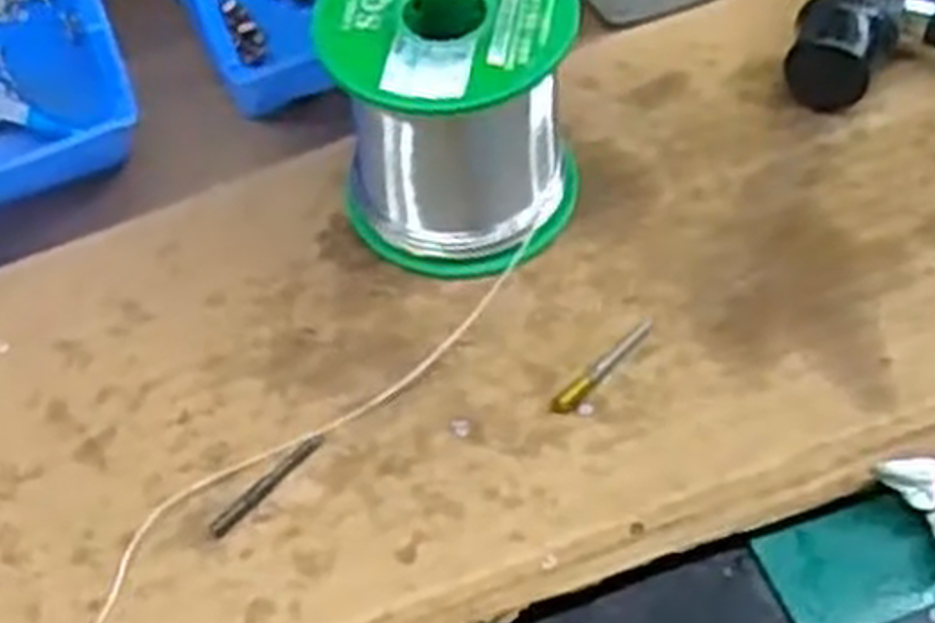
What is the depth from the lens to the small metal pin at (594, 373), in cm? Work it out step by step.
Edges: (555, 413), (647, 321)
Actual size across the view ≈ 3.6 cm
Size in the image = √((647 − 555)² + (413 − 321)²) = 130 px
Focal length ≈ 1360 px
Distance = focal length × actual size / size in the image = 1360 × 3.6 / 130 = 37.7 cm
